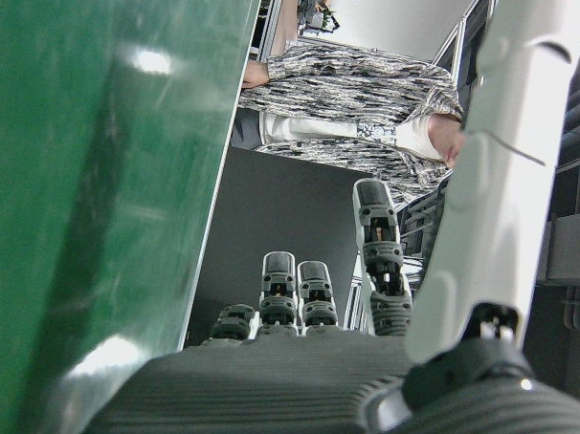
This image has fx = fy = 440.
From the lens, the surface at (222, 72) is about 194 millimeters away.
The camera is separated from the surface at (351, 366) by 84 millimeters.
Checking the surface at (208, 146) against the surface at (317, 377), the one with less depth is the surface at (317, 377).
